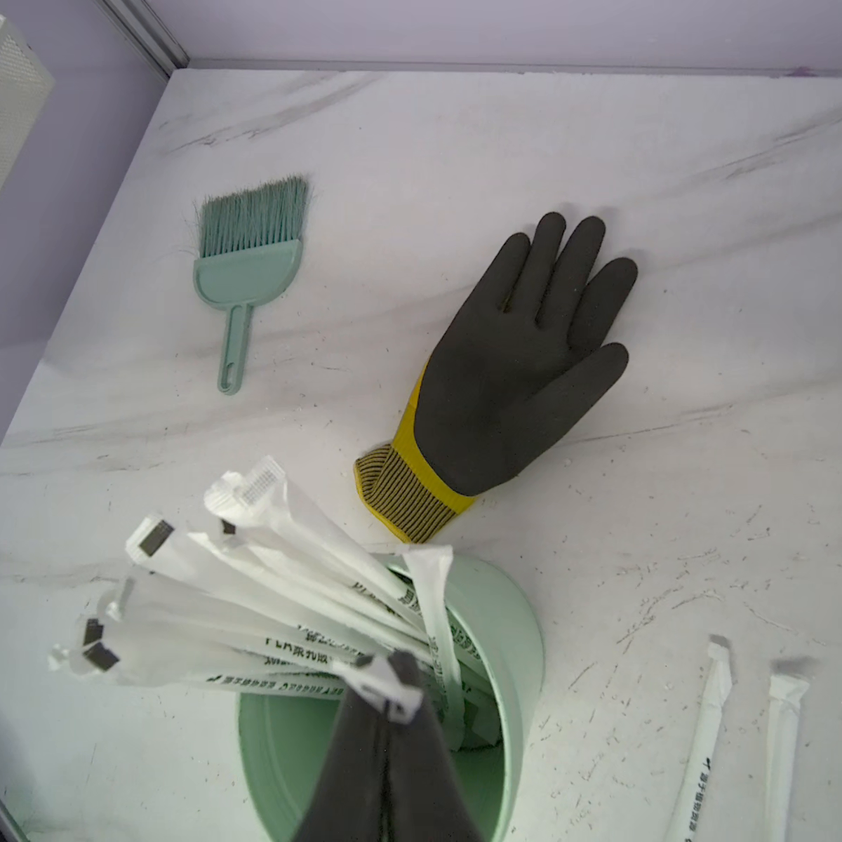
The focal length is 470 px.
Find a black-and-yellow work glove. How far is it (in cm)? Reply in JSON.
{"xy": [522, 366], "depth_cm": 31.1}
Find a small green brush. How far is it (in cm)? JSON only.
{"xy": [250, 223], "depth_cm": 45.2}
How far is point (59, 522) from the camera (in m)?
0.466
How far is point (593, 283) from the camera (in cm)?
31.1
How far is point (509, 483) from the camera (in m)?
0.315
